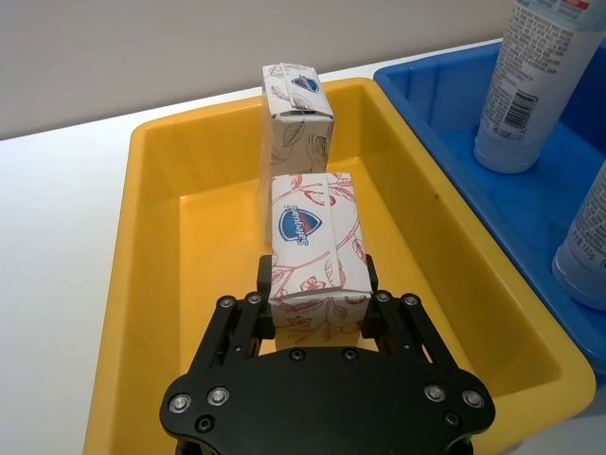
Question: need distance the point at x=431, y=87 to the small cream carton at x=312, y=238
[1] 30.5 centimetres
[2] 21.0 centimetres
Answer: [2] 21.0 centimetres

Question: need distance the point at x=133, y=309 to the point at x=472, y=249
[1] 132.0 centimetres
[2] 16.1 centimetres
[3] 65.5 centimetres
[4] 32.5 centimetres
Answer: [2] 16.1 centimetres

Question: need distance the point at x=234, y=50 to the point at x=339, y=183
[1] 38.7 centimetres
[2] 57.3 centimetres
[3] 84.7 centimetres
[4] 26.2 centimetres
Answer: [4] 26.2 centimetres

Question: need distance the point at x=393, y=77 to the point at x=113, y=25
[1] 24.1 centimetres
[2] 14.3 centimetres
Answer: [1] 24.1 centimetres

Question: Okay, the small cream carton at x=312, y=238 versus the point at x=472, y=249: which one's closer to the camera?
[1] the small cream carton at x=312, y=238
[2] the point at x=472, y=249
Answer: [1] the small cream carton at x=312, y=238

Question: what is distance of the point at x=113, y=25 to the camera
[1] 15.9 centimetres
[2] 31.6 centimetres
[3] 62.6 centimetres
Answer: [2] 31.6 centimetres

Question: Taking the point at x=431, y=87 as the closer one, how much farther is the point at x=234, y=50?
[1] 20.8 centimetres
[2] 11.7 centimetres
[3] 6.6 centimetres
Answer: [3] 6.6 centimetres

